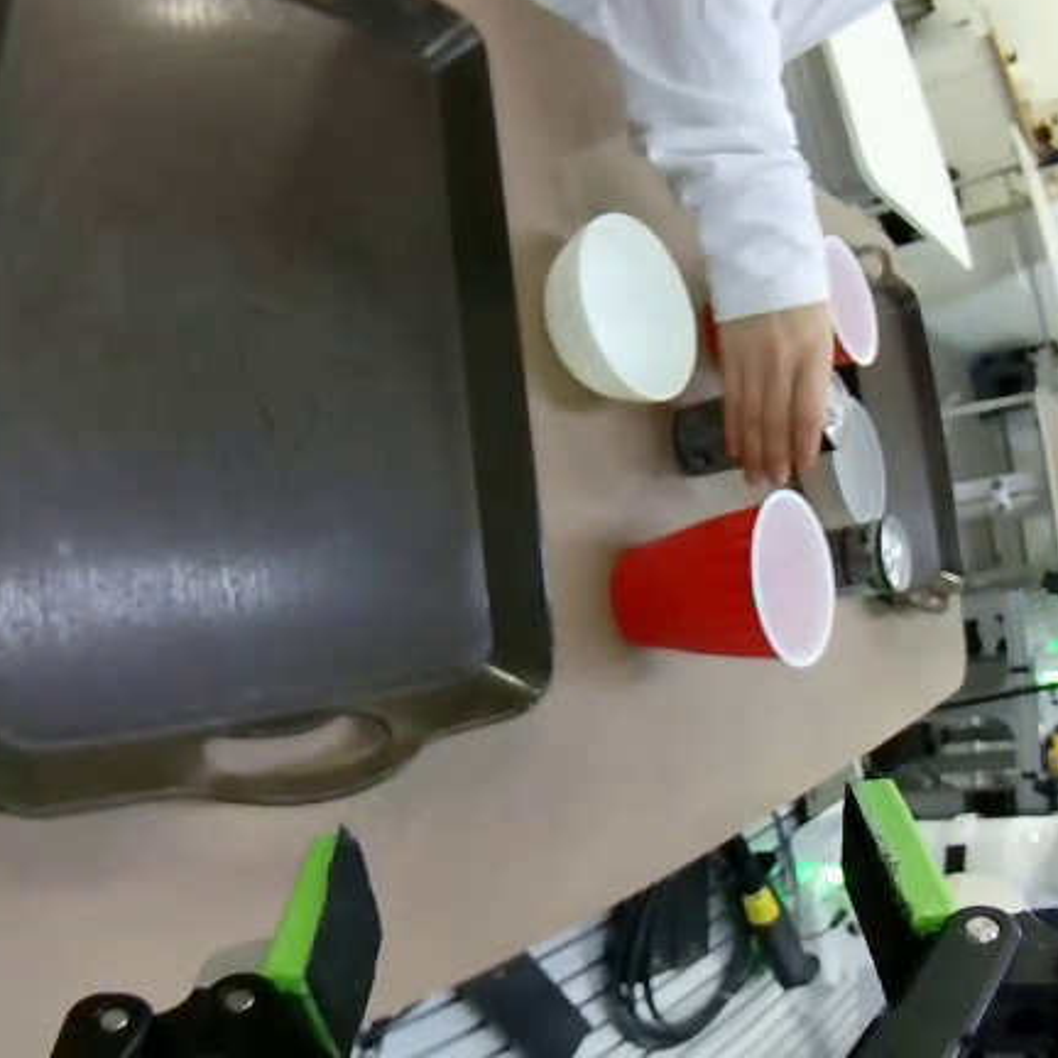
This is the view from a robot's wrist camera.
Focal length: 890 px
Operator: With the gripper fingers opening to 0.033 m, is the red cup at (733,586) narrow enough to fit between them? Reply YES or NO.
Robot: NO.
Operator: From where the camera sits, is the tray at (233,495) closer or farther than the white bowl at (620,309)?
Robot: Closer.
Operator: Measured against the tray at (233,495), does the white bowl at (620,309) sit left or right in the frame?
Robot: Right.
